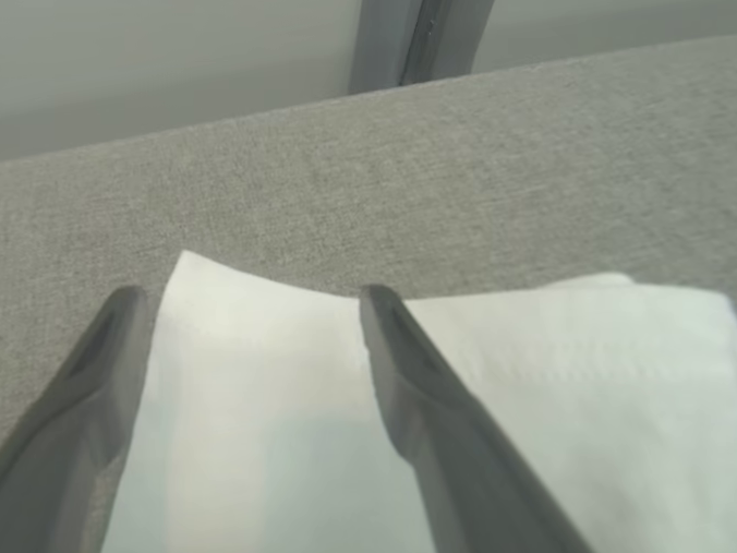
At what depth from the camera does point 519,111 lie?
16.2 cm

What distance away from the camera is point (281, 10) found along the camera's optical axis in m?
0.377

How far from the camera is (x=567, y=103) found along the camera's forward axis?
0.166m

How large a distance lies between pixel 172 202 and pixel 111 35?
0.955 ft

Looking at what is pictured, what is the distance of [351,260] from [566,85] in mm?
94

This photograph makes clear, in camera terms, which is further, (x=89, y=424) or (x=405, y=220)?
(x=405, y=220)

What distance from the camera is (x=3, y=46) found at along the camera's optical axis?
0.316 metres

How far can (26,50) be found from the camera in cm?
32.5

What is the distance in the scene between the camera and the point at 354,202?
13.6 cm

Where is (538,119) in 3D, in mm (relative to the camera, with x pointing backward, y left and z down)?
(-161, -47, -45)

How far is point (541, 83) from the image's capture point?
0.172m

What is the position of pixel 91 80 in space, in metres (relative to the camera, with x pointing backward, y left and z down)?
(-0.362, 0.204, -0.147)

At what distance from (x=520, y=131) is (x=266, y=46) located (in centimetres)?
29.8

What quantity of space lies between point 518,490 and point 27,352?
97 mm

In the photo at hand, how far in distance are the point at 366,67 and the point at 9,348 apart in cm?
40.0

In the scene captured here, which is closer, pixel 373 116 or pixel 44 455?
pixel 44 455

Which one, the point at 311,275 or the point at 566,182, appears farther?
the point at 566,182

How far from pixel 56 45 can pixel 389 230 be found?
1.087ft

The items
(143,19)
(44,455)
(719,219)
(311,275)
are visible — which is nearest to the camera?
(44,455)

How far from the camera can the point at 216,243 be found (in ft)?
0.411

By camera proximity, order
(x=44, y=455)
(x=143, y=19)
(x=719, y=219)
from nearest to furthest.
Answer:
1. (x=44, y=455)
2. (x=719, y=219)
3. (x=143, y=19)

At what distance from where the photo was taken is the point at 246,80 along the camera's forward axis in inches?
16.14

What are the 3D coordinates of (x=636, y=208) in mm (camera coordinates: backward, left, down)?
(-145, -66, -17)
